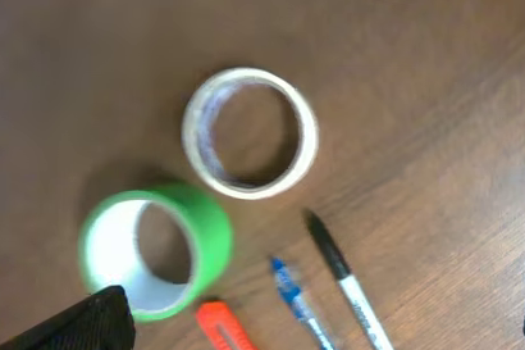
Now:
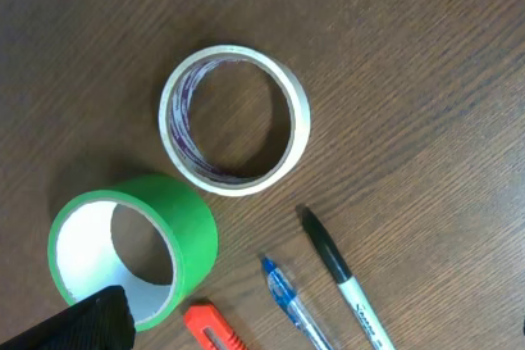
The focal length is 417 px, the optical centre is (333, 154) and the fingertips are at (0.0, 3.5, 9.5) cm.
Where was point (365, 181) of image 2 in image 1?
[364, 189]
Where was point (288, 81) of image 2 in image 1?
[300, 101]
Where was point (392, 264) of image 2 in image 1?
[387, 264]
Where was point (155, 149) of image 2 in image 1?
[179, 157]
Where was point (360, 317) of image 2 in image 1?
[358, 311]
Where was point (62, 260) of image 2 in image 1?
[92, 255]
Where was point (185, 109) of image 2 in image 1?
[206, 124]
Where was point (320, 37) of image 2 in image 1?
[327, 65]
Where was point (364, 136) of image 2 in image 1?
[363, 149]
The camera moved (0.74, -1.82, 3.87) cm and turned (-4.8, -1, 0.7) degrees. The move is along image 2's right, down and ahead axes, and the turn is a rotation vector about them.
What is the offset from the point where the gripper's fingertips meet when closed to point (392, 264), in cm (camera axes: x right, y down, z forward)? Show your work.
Match in image 1: (387, 264)
Lens distortion: small
With the camera's turn undone = (387, 264) rotated by (4.8, 1, -0.7) degrees = (394, 227)
Disparity in y = 227 − 264 = -37 px
Pixels from centre = 227 − 154 = 73 px
Depth = (focal length × move down − pixels from centre × move ahead) / disparity = (417 × (-1.82) − 73 × 3.87) / (-37) = (-758.94 − 282.51) / (-37) = -1041.45 / (-37) = 28.1 cm
Right of the camera = (x − centre x) × depth / focal length = (392 − 333) × 28.1 / 417 = 4.0 cm
Down from the camera = (y − centre y) × depth / focal length = (264 − 154) × 28.1 / 417 = 7.4 cm
From the fingertips = (right, down, depth) − fingertips = (4.0, 7.4, 28.1) − (0.0, 3.5, 9.5) = (4.0, 3.9, 18.6) cm
Between the fingers? no
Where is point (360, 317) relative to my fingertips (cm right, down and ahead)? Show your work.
Match in image 1: (358, 311)
Lens distortion: small
With the camera's turn undone = (358, 311) rotated by (4.8, 1, -0.7) degrees = (366, 272)
Disparity in y = 272 − 317 = -45 px
Pixels from centre = 272 − 154 = 118 px
Depth = (focal length × move down − pixels from centre × move ahead) / disparity = (417 × (-1.82) − 118 × 3.87) / (-45) = (-758.94 − 456.66) / (-45) = -1215.6 / (-45) = 27.0 cm
Right of the camera = (x − centre x) × depth / focal length = (360 − 333) × 27.0 / 417 = 1.7 cm
Down from the camera = (y − centre y) × depth / focal length = (317 − 154) × 27.0 / 417 = 10.6 cm
From the fingertips = (right, down, depth) − fingertips = (1.7, 10.6, 27.0) − (0.0, 3.5, 9.5) = (1.7, 7.1, 17.5) cm
Between the fingers? no
